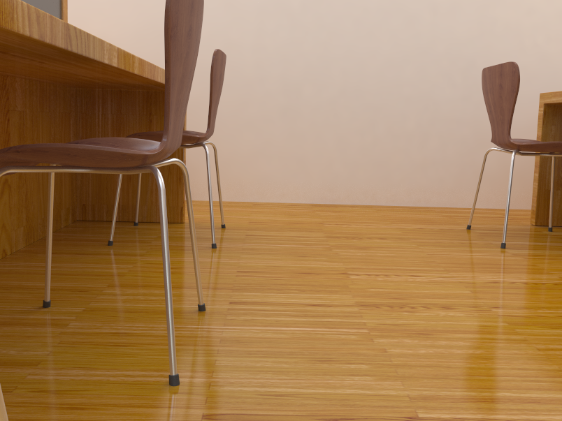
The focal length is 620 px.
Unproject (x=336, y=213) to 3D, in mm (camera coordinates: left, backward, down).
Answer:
(-273, -3049, 17)

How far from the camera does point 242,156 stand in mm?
3366

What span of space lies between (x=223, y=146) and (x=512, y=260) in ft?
5.73

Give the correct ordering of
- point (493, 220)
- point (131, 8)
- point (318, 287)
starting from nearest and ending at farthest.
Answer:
point (318, 287), point (493, 220), point (131, 8)

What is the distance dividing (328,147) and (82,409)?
2.56 metres

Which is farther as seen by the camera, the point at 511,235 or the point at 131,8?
the point at 131,8

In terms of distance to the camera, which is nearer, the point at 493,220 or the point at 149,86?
the point at 149,86

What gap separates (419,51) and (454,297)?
2.01 m

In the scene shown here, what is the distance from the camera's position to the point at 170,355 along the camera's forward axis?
105 cm

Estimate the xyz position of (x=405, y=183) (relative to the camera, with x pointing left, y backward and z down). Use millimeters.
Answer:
(-685, -3398, -146)

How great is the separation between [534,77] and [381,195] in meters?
1.04

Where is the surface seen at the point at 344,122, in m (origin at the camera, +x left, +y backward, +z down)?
(-0.34, -3.34, -0.48)

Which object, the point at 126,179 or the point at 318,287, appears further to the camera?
the point at 126,179

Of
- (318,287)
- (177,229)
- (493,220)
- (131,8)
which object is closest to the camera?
(318,287)

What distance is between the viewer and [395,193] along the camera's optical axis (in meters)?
3.41

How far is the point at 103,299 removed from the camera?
4.97 feet

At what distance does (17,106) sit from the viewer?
198cm

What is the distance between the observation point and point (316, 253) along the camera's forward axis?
83.2 inches

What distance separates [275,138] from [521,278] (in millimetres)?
1777

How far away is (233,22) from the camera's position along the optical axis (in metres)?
3.26

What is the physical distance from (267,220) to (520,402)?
1850mm

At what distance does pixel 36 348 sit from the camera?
1.19 meters

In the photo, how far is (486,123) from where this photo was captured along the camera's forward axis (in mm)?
3356
